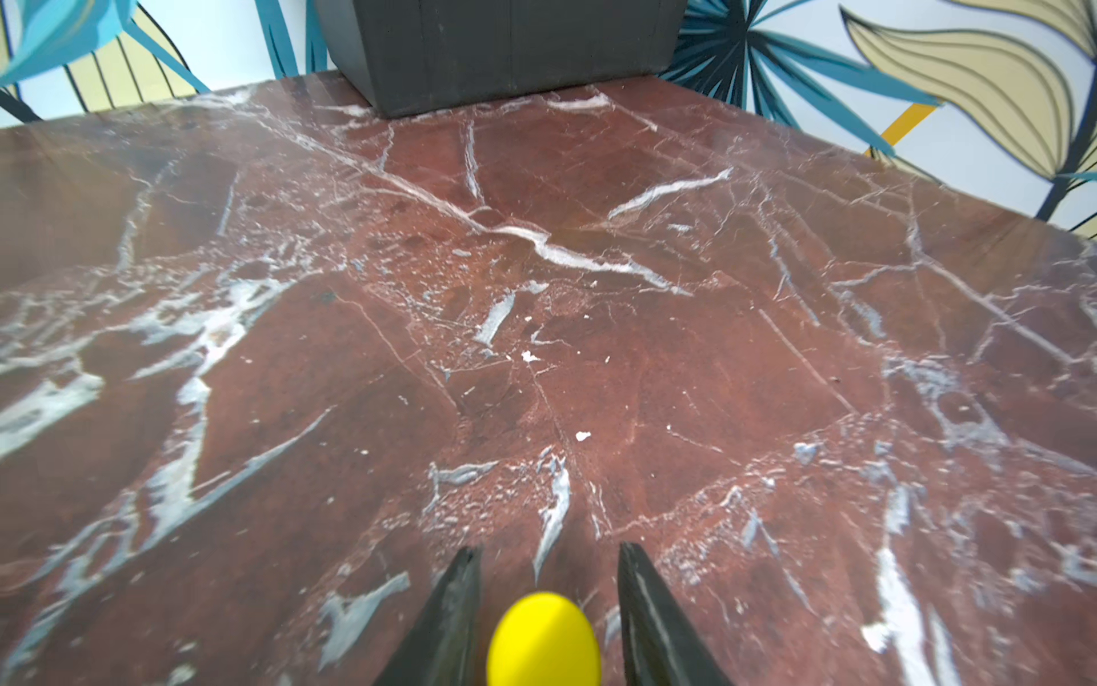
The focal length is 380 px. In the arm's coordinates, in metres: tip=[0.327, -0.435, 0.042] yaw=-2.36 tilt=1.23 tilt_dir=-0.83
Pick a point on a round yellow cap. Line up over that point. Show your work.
Round yellow cap: pixel (543, 637)
Where the gripper would land: (539, 587)
Error right in the picture ≈ -0.001 m
Error up in the picture ≈ -0.015 m
Picture right, in the arm's axes = (cos(yaw), sin(yaw)) = (cos(-2.36), sin(-2.36)) = (-0.710, -0.704)
Picture up, in the arm's axes = (-sin(yaw), cos(yaw)) = (0.704, -0.710)
Move = error right × picture right + error up × picture up = -0.001 × (-0.710, -0.704) + (-0.015) × (0.704, -0.710) = (-0.010, 0.011) m
Target = tip + move = (0.327, -0.435) + (-0.010, 0.011) = (0.317, -0.424) m
Distance to move = √((-0.010)² + 0.011²) = 0.015 m
Lined up to begin with (within 0.02 m)? 0.015 < 0.02, so yes
